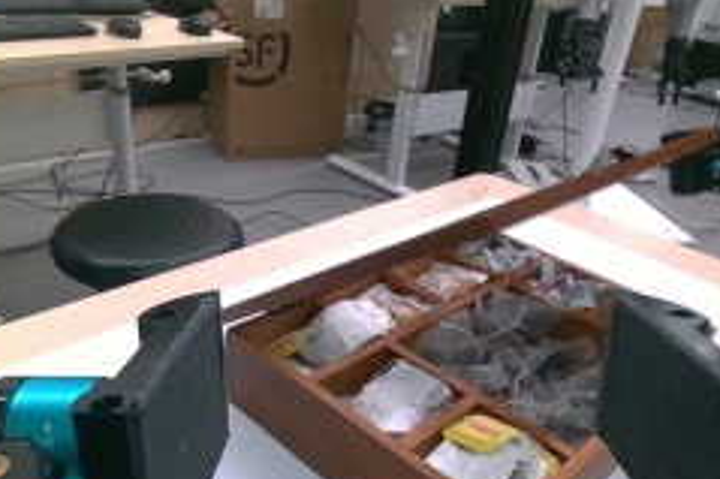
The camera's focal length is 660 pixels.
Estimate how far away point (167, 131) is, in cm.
268.4
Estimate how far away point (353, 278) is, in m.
0.42
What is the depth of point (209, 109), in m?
2.69
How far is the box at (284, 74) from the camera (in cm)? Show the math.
Real size: about 54.0 cm
Edges: (211, 66), (346, 81)
Size in the image = sqrt((346 - 211)^2 + (81 - 66)^2) = 136 px
Depth = focal length * real size / size in the image = 660 * 54.0 / 136 = 262.1 cm
